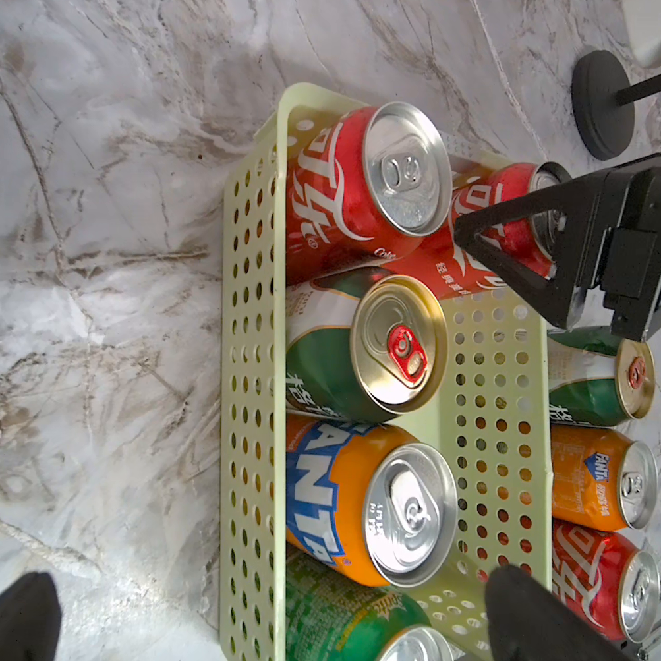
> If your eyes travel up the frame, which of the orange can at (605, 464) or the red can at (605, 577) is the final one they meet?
the orange can
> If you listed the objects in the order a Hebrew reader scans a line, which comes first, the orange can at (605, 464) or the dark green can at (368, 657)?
the orange can
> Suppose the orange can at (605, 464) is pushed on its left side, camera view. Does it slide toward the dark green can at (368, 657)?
no
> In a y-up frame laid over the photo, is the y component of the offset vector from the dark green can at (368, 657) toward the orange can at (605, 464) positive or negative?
positive
